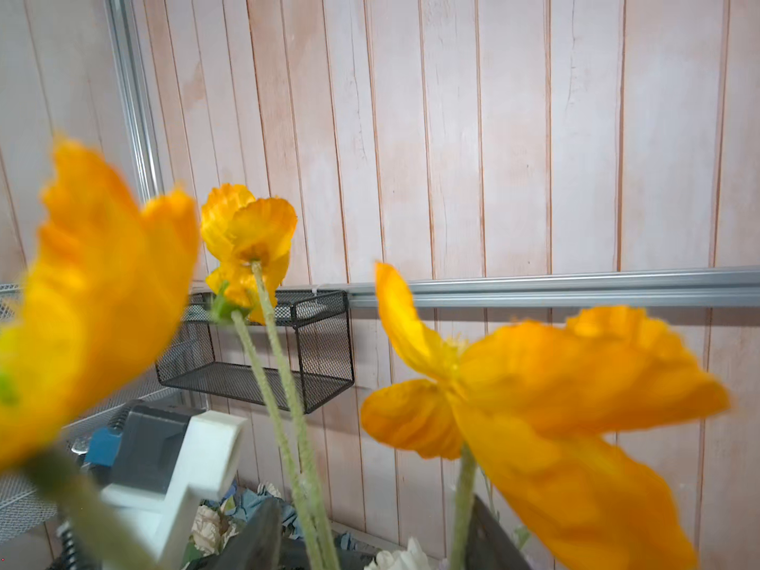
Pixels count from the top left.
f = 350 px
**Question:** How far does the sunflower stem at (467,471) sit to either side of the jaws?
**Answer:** 1 inch to the right

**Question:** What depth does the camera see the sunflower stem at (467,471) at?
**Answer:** 4 inches

